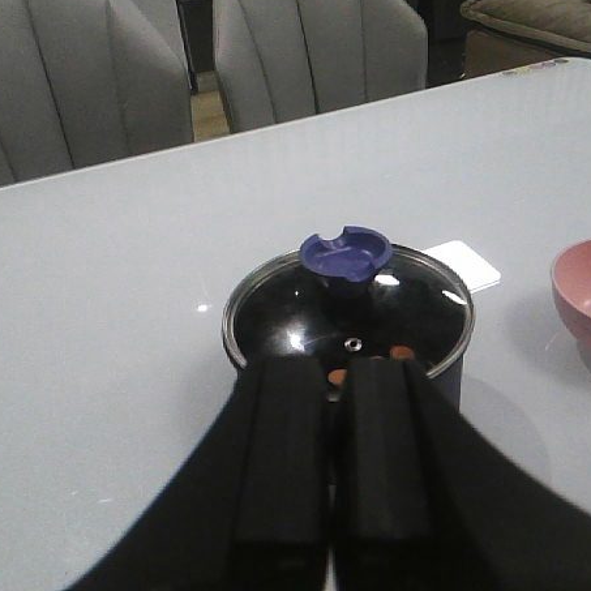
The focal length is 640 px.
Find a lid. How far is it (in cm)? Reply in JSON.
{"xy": [416, 304], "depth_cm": 43.1}
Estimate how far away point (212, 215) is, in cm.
74.2
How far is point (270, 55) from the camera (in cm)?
130.2
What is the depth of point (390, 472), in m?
0.09
